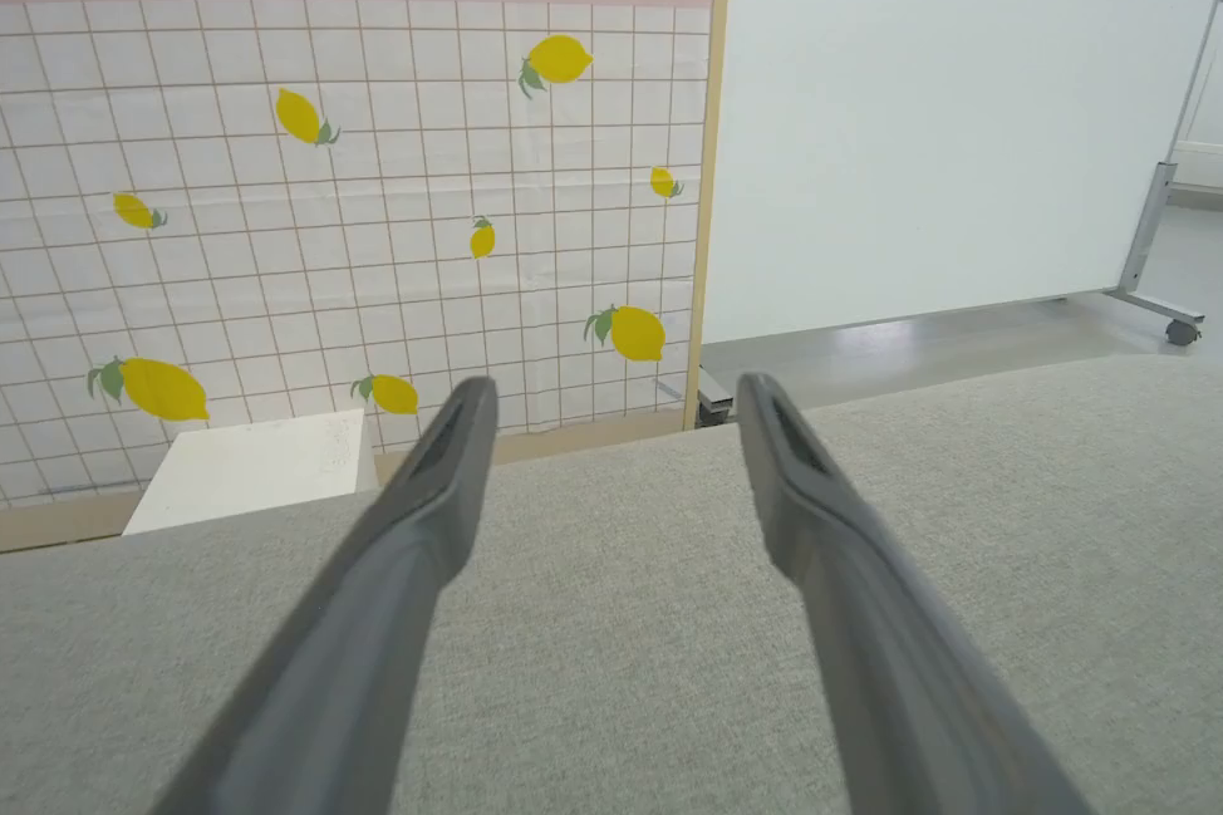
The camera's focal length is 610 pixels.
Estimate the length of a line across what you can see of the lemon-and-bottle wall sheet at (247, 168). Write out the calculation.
True size ≈ 46.7 cm
Edges: (243, 0), (255, 419)
Size in the image = √((255 - 243)² + (419 - 0)²) = 419 px
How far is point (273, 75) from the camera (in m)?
0.614
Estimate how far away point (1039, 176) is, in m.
1.178
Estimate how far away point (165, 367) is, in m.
0.705
